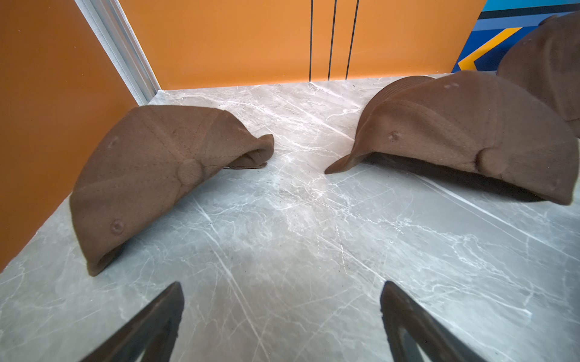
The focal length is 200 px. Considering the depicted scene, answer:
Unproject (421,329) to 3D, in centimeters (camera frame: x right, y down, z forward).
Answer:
(4.6, 4.8, 6.8)

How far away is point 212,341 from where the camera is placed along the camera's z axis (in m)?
0.142

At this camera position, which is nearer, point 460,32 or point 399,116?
point 399,116

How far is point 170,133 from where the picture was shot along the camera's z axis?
5.50 inches

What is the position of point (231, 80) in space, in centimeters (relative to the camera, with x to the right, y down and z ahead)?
(-10.7, -18.7, 41.8)

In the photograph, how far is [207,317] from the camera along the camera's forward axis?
15.2 cm

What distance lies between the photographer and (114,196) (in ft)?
0.417

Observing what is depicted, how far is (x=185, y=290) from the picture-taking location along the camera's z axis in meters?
0.165

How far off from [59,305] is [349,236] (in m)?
0.247

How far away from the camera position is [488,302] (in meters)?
0.146

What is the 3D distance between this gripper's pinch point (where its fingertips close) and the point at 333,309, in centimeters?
7.7

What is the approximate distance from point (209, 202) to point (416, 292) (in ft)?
0.655

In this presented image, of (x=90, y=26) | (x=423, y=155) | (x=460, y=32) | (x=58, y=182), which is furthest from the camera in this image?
(x=460, y=32)

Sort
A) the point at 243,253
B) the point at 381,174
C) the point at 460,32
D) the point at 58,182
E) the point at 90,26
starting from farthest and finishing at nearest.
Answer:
the point at 460,32 → the point at 90,26 → the point at 58,182 → the point at 381,174 → the point at 243,253

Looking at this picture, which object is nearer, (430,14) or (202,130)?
(202,130)

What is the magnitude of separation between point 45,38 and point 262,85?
0.296 meters

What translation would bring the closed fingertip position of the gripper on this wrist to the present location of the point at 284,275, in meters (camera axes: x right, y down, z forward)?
(0.000, 0.025, 0.072)

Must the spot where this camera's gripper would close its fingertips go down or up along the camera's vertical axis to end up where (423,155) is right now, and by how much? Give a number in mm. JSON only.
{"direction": "up", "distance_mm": 65}

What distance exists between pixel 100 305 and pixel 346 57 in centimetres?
46.3

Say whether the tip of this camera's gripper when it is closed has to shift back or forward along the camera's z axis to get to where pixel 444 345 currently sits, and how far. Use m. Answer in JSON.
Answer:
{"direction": "back", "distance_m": 0.035}

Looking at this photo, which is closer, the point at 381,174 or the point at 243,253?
the point at 243,253

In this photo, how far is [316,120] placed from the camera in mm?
304

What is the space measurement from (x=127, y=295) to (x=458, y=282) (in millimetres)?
261

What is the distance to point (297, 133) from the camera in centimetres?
28.7

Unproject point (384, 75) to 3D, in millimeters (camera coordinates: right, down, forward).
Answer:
(198, -188, 400)

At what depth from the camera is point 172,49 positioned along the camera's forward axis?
38.0cm

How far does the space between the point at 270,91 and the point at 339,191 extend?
0.787ft
